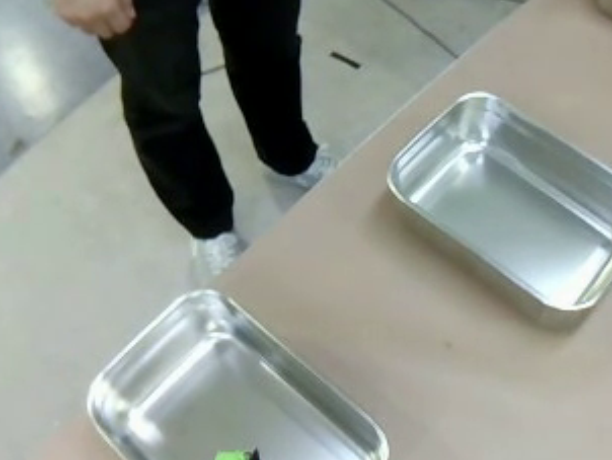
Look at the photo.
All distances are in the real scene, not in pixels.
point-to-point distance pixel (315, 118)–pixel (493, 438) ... 139.2 cm
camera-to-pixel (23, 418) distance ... 151.8 cm
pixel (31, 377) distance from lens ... 156.3 cm
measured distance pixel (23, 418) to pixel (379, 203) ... 123.1 cm
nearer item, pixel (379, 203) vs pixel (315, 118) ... Pixel (379, 203)
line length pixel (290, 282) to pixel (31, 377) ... 120.4 cm
